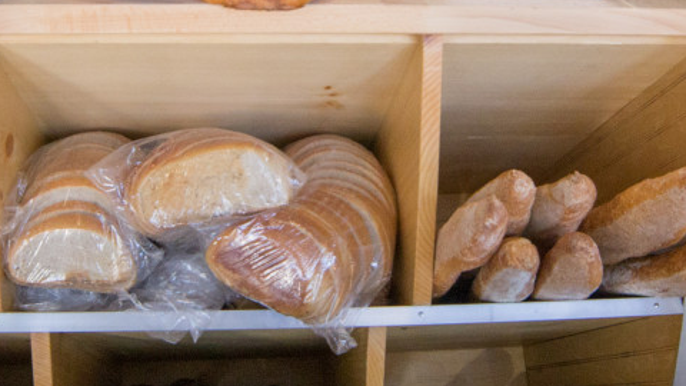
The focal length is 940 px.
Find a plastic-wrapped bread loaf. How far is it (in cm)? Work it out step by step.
Pixel: (316, 236)
Edge pixels: (253, 299), (383, 167)
Apparent span = √((383 - 253)² + (299 - 167)²) = 185 px
Actual span ≈ 22.3 cm
Distance = focal length × actual span / apparent span = 940 × 22.3 / 185 = 113.3 cm
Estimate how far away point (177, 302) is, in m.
1.244
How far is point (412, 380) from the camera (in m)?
1.782
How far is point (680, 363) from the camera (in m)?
1.306
